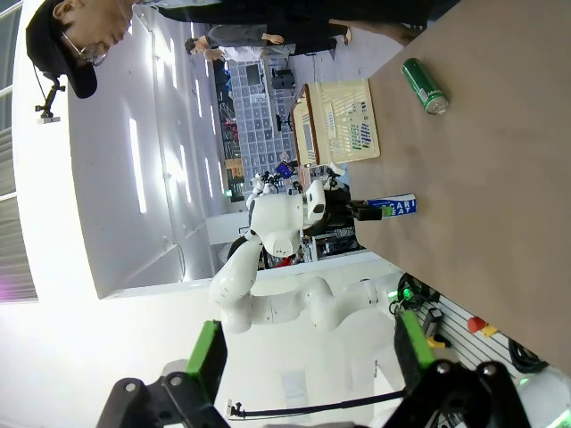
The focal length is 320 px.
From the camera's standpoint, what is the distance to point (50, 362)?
206.0 centimetres

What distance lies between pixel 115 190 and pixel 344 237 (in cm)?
270.5

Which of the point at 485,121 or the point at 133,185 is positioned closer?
the point at 485,121

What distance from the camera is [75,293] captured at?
6.704 ft

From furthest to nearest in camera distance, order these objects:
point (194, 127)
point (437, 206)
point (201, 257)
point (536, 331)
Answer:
point (194, 127) → point (201, 257) → point (437, 206) → point (536, 331)

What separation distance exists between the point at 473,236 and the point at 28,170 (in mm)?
2803

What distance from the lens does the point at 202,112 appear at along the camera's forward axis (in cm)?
623.9

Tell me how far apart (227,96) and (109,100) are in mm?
4028

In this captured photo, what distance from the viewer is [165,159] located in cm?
417.4

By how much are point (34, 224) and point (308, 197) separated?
238.0 cm

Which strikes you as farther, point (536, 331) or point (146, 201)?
point (146, 201)

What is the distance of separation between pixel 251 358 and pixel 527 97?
88.06 inches

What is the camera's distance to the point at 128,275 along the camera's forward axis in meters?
2.640

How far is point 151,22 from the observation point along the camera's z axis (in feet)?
13.315

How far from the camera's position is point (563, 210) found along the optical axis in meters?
0.306

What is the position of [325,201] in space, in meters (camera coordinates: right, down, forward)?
(0.078, -0.044, 0.715)

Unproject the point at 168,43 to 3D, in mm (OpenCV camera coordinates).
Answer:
(-2197, -3221, 4929)

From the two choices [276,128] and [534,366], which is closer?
[534,366]

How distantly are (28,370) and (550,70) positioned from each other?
3635mm

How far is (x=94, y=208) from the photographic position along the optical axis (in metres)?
2.268

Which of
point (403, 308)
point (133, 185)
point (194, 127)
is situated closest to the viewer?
point (403, 308)

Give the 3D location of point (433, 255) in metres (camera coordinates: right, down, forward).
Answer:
(0.335, 0.079, 0.703)

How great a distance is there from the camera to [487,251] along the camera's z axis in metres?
0.489
